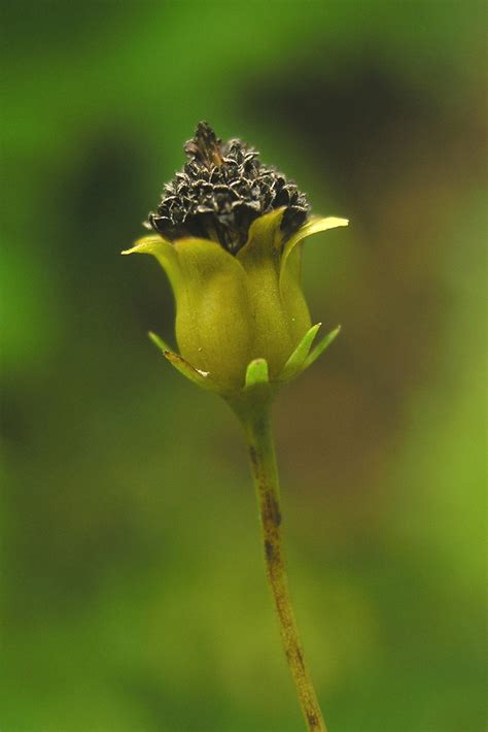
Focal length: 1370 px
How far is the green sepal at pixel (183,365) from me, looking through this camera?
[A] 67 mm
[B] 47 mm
A
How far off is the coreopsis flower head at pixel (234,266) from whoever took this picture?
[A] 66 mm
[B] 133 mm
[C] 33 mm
A
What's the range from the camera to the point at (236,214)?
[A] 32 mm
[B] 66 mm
B
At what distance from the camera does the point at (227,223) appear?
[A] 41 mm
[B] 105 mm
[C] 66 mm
C
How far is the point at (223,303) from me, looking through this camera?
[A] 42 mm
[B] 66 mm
B
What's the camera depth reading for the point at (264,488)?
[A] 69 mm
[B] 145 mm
A
